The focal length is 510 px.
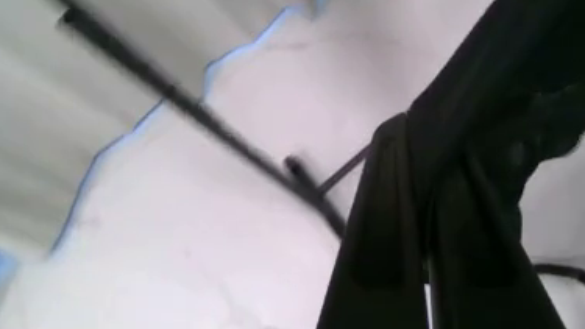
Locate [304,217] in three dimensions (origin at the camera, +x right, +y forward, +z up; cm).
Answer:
(3.4, 120.3, -12.4)

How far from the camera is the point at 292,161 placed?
125.0 cm

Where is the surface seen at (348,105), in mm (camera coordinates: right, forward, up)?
(147, 1287, 151)

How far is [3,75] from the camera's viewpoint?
4.192 ft

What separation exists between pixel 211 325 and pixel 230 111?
0.568 meters

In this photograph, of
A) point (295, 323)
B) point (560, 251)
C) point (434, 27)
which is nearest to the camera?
point (560, 251)

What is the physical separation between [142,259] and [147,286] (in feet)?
0.240

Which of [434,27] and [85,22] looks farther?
[434,27]

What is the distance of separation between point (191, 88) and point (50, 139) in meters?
0.386

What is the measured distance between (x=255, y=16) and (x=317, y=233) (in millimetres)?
704

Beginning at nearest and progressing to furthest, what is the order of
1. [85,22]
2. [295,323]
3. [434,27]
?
1. [85,22]
2. [295,323]
3. [434,27]

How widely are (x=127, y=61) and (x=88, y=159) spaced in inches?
39.93

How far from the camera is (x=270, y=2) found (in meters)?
1.511

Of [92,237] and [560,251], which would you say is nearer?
[560,251]

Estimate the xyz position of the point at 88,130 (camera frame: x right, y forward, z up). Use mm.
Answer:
(-558, 1504, 97)

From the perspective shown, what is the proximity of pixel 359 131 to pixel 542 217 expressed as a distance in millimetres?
472

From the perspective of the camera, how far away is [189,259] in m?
1.289

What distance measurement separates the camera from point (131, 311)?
1.293 m

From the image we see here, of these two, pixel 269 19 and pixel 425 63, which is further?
pixel 269 19

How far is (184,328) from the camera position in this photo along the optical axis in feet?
3.983

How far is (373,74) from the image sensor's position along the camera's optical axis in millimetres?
1294

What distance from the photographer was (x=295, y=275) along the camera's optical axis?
1.154 meters

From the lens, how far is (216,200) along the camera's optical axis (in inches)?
52.44
